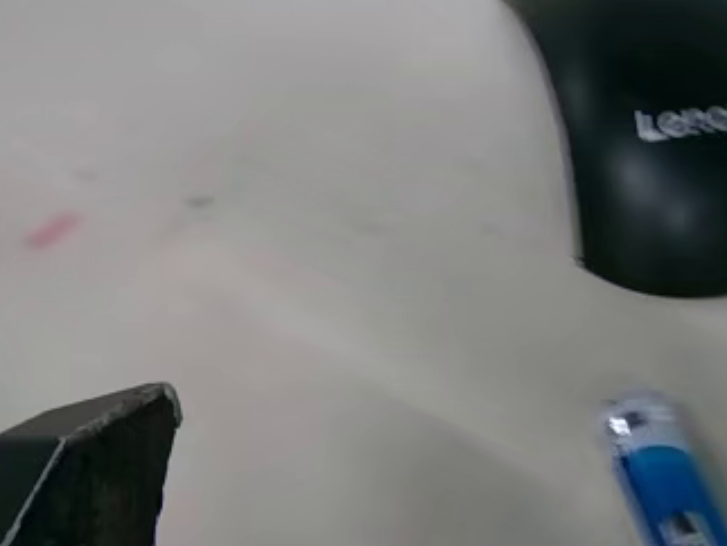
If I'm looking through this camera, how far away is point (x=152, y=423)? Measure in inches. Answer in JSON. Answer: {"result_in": 3.6}
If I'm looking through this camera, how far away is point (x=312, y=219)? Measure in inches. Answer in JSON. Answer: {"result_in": 7.4}
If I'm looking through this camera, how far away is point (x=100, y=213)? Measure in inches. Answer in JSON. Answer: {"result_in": 7.7}
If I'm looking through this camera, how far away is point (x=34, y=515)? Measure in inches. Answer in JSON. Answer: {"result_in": 2.5}
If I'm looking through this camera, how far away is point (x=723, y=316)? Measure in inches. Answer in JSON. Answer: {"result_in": 6.6}
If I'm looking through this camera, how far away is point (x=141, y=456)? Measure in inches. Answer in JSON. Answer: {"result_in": 3.4}
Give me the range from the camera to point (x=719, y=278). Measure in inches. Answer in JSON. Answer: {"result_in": 6.6}
